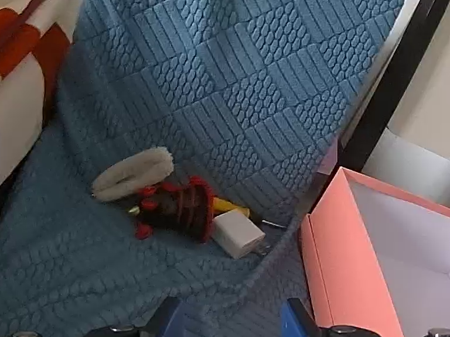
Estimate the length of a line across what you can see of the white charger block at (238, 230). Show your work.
Actual size ≈ 5.5 cm
Opposite edges: (222, 249), (249, 219)
Size in the image = √((249 - 222)² + (249 - 219)²) = 40 px
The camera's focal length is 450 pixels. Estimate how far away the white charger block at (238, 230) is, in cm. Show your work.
Depth = focal length × actual size / size in the image = 450 × 5.5 / 40 = 61.9 cm
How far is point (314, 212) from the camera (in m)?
0.631
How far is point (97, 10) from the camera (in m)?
0.466
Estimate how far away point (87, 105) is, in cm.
52.5
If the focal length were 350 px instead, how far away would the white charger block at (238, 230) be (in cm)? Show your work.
Depth = focal length × actual size / size in the image = 350 × 5.5 / 40 = 48.1 cm
